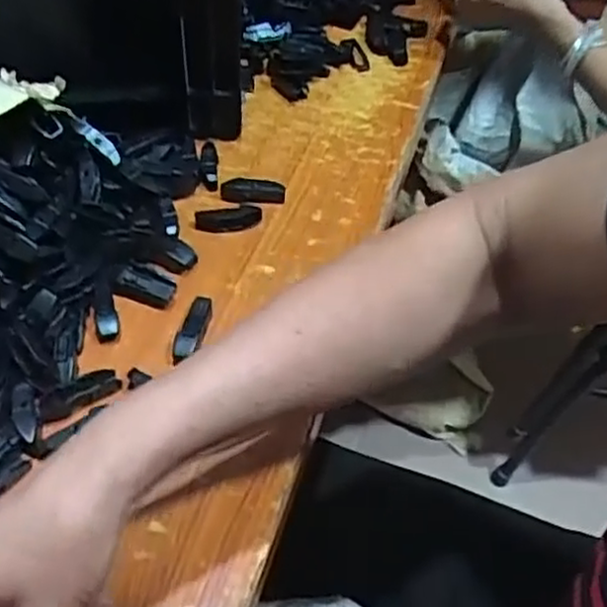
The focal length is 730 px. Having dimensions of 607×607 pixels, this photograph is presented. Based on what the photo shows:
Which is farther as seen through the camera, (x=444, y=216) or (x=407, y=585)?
(x=407, y=585)

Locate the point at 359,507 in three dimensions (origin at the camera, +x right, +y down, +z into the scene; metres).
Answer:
(0.041, 0.151, 0.549)

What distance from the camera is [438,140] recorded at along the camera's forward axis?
0.80 m

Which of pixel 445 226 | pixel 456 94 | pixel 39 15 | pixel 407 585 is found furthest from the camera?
pixel 456 94

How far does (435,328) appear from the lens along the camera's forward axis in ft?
1.14

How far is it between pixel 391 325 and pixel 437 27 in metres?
0.57

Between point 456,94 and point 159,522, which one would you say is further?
point 456,94

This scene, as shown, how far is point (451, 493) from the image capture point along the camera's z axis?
56.4 centimetres

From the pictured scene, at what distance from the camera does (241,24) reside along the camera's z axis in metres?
0.73

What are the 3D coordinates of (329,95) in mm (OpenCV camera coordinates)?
(25, -203, 709)

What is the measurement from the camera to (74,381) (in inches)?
18.01

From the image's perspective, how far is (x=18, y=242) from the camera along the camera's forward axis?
46.9 centimetres

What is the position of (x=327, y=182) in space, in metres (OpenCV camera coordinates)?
(0.020, -0.103, 0.619)

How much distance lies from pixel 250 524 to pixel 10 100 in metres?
0.33

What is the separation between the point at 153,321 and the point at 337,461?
19.1 cm

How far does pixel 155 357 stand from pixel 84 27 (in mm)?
273

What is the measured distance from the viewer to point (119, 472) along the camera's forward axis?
12.43 inches

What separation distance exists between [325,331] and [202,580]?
15.7cm

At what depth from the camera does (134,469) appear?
12.49 inches

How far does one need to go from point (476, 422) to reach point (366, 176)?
623 mm

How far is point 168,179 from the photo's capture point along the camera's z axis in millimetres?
582

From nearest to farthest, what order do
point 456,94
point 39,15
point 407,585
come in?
1. point 407,585
2. point 39,15
3. point 456,94

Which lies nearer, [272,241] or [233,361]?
[233,361]
